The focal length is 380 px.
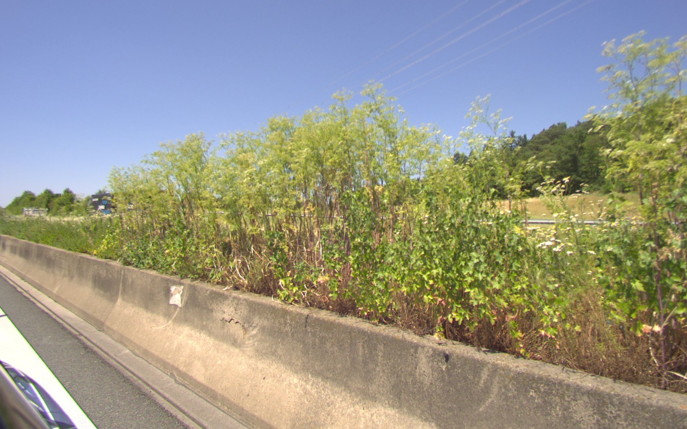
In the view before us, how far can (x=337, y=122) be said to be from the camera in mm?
3449

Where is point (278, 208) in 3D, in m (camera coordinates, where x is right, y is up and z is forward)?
(-0.57, 0.05, 3.28)

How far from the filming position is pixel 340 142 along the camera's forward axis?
3.49 meters

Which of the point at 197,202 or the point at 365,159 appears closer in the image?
the point at 365,159

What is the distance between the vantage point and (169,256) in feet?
14.8

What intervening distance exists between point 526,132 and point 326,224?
62.7 inches

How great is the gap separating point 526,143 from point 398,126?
38.4 inches

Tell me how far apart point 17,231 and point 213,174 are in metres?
11.4

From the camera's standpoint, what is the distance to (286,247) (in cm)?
403

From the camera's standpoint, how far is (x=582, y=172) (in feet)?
8.09

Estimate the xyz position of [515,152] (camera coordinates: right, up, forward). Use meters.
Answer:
(1.20, 0.42, 2.64)

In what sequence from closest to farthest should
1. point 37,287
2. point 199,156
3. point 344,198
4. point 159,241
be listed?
1. point 344,198
2. point 199,156
3. point 159,241
4. point 37,287

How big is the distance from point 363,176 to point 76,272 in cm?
574

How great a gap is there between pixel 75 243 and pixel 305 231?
5856 millimetres

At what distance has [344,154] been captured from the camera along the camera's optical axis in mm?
3627

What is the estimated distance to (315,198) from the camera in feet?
9.80

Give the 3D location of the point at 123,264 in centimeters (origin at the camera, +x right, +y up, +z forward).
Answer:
(-301, -67, 508)

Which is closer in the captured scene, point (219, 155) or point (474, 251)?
point (474, 251)

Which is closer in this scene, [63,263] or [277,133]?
[277,133]

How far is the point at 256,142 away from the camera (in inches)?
169

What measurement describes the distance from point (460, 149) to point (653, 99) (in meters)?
1.10

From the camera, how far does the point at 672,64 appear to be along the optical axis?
6.16 feet

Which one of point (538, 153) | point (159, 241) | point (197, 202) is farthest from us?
point (159, 241)
